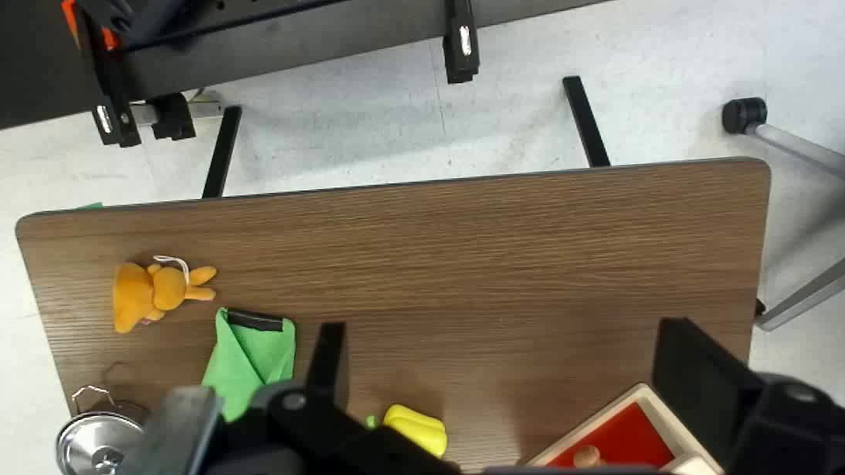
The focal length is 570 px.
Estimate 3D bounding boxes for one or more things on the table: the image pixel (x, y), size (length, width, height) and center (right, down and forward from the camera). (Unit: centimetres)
orange plush toy: [140, 293], [9.1, 5.3, 2.2], [-23.1, 4.4, 49.4] cm

